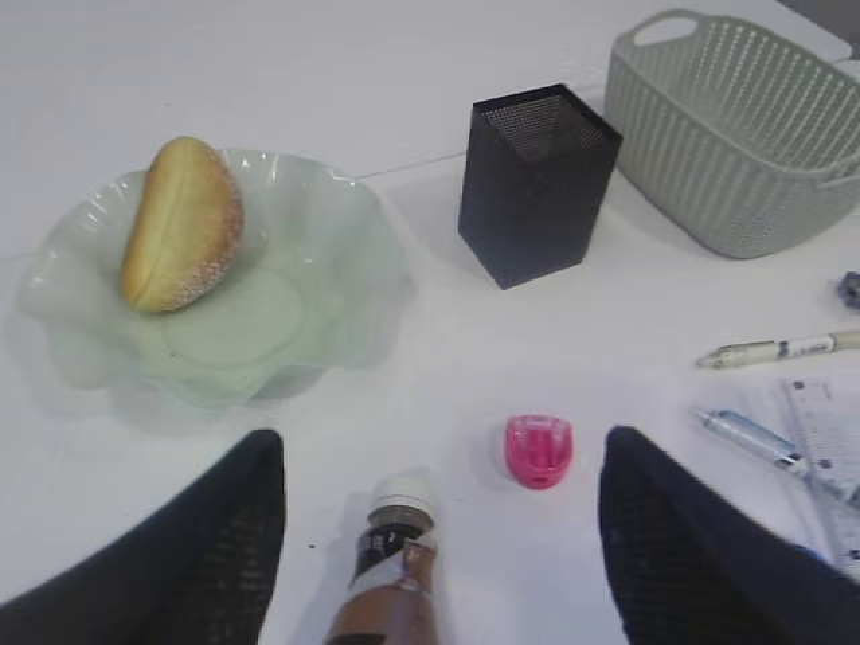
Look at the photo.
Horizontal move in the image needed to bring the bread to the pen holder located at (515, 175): right.
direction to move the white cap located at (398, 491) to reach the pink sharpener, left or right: right
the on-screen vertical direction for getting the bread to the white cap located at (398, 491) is down
